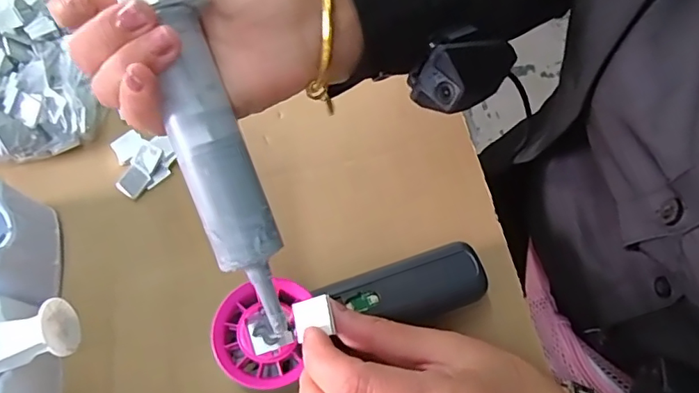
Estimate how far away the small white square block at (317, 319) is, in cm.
27.1
